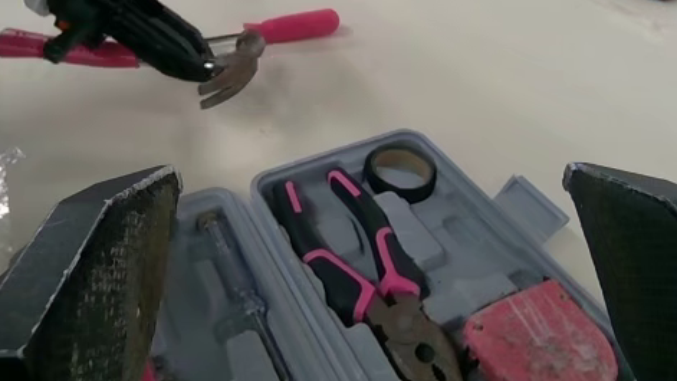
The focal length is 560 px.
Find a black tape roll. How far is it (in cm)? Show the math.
Position in the image: (394, 155)
Edge pixels: (367, 159), (435, 181)
Size in pixels = sqrt((435 - 367)^2 + (181 - 159)^2) = 71 px
Real size ≈ 4.3 cm
Distance = focal length * real size / size in pixels = 560 * 4.3 / 71 = 33.9 cm
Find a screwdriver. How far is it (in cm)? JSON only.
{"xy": [235, 272], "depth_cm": 28.9}
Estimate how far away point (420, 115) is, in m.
0.42
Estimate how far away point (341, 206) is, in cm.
32.2
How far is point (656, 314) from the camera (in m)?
0.07
